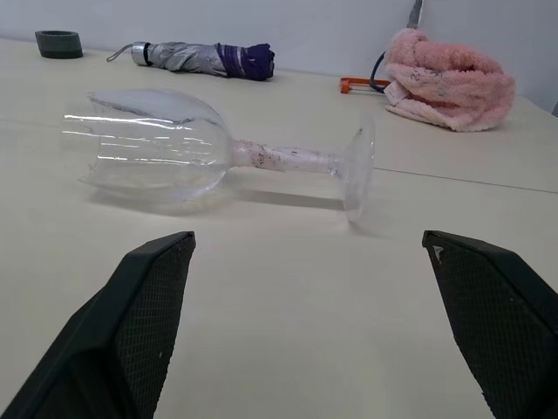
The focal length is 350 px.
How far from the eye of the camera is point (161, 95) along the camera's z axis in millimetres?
209

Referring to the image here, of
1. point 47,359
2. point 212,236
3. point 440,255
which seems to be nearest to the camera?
point 47,359

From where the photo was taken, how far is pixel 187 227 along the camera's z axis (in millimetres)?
206

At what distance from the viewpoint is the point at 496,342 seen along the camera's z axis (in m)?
0.070

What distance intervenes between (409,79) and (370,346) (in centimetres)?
37.8

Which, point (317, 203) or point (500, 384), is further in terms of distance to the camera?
point (317, 203)

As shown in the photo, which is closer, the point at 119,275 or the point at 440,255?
the point at 119,275

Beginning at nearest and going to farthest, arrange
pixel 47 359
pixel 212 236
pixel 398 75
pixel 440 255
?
pixel 47 359, pixel 440 255, pixel 212 236, pixel 398 75

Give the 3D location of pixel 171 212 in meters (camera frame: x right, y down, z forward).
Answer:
(-0.064, 0.001, 0.217)

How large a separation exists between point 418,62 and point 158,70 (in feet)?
1.272

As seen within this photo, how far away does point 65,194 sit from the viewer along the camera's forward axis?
8.94 inches

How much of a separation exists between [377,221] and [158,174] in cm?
14.1

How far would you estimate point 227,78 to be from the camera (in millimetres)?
537

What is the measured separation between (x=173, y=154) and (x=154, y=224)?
43 mm

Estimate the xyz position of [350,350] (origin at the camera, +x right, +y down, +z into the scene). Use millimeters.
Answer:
(30, 54, 134)

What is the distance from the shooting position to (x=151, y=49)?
545 mm

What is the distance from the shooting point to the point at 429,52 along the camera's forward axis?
0.390 meters

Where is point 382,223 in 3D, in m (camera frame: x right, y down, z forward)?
(0.071, 0.008, 0.223)

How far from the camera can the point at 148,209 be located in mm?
218

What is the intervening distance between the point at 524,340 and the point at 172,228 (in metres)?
0.177

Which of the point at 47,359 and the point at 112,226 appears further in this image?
the point at 112,226

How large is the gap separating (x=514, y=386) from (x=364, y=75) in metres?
0.618

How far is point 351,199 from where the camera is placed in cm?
22.9
